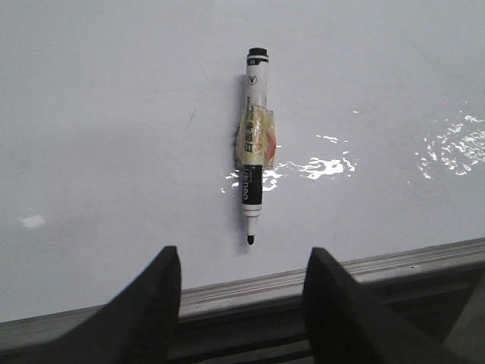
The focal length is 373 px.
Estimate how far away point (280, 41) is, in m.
0.270
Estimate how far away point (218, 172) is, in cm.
26.6
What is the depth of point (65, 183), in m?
0.253
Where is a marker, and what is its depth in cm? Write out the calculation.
Pixel: (254, 151)
Edge pixels: (249, 243), (256, 48)
Size in the image = √((256 − 249)² + (243 − 48)²) = 195 px
Physical size ≈ 12.8 cm
Depth = focal length × physical size / size in the image = 373 × 12.8 / 195 = 24.5 cm
